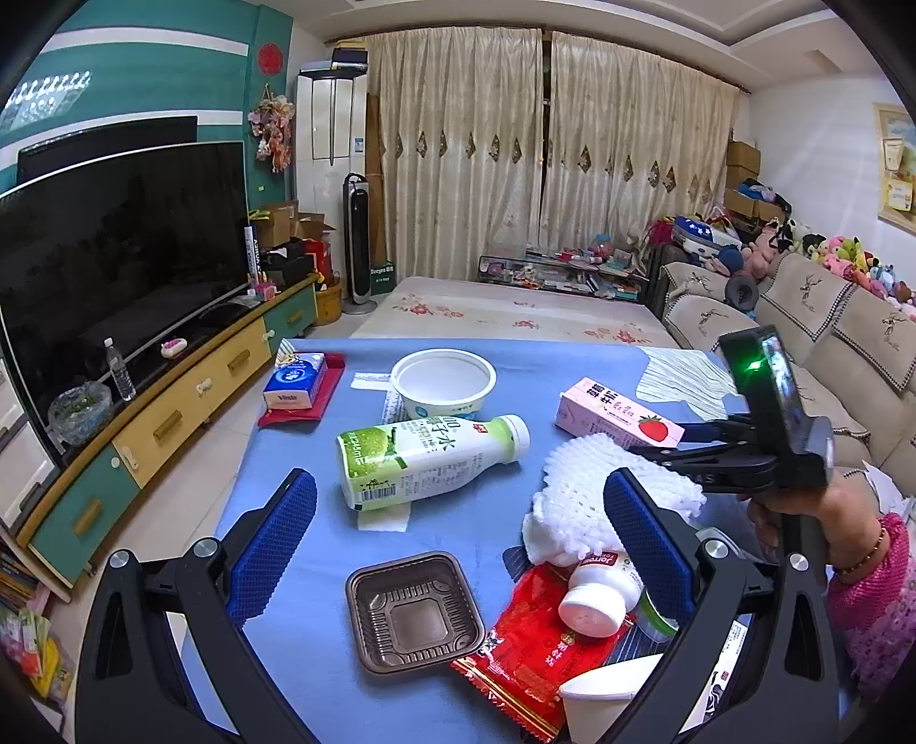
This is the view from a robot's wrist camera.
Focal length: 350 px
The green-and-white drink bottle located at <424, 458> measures 2.3 inches across.
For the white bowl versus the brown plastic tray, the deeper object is the white bowl.
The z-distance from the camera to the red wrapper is 5.8 inches.
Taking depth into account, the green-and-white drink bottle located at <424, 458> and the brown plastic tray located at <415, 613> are 4.1 inches apart.
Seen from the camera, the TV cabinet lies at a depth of 44.0 inches.
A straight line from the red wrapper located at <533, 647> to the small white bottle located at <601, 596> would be 1.8 inches long.
